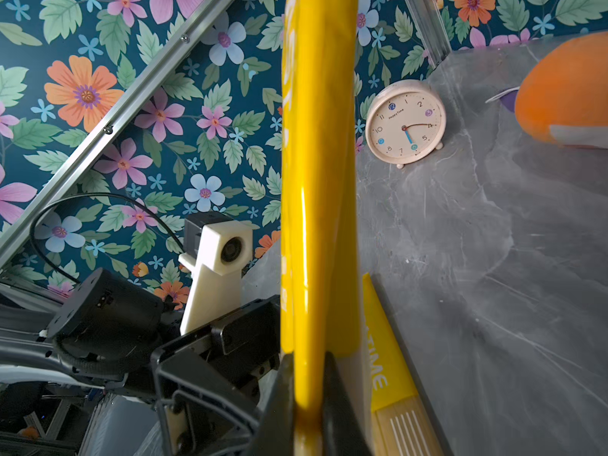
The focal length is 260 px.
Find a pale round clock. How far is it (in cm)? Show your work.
Pixel: (407, 113)
Endpoints: (386, 87), (422, 157)
Size in the image = √((422 - 386)² + (157 - 87)²) = 79 px
Physical size ≈ 13.2 cm
Distance = focal length · physical size / size in the image = 260 · 13.2 / 79 = 43.4 cm
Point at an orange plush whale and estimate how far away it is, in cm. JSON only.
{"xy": [584, 102], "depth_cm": 24.3}
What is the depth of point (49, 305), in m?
0.572
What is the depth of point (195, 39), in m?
0.461
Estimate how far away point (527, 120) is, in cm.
28.6
